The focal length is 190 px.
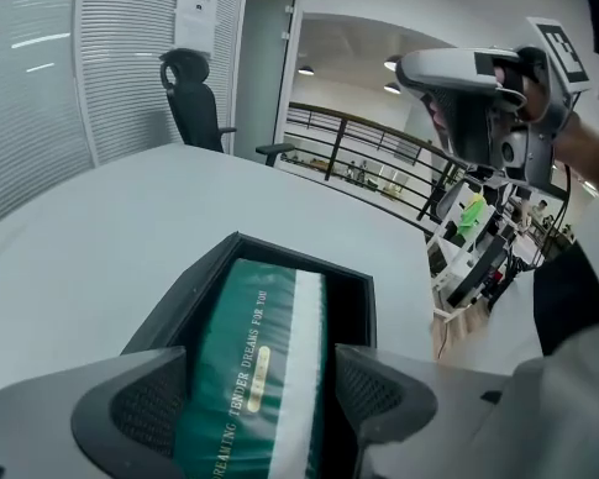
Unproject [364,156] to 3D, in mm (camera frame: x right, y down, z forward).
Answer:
(835, -1045, 2279)

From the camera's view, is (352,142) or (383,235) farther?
(352,142)

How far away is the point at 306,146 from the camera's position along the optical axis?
2646 mm

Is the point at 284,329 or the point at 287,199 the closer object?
the point at 284,329

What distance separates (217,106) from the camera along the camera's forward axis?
3.753ft

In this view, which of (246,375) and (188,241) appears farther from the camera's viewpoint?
(188,241)

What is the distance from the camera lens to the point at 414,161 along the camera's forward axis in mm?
2408

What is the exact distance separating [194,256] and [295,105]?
253.9 centimetres

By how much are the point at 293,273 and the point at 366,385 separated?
8.5 centimetres

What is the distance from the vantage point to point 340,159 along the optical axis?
252.1cm

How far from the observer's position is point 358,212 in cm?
46.8

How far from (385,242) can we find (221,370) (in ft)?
1.287

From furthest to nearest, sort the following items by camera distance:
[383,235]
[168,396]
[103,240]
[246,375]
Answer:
[383,235], [103,240], [246,375], [168,396]

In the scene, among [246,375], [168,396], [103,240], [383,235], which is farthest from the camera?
[383,235]

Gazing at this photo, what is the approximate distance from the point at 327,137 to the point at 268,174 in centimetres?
241.0

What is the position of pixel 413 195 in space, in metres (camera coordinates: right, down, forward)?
(1.603, -0.631, 2.509)

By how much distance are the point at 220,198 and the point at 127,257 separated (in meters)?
0.226

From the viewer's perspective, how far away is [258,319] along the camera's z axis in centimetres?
9.8

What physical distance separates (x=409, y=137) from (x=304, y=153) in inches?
57.33

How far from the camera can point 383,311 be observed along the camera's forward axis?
245 mm

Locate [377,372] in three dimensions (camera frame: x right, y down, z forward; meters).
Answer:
(0.029, 0.045, 0.055)

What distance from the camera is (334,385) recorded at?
0.094 metres

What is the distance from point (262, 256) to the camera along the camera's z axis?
0.161 meters
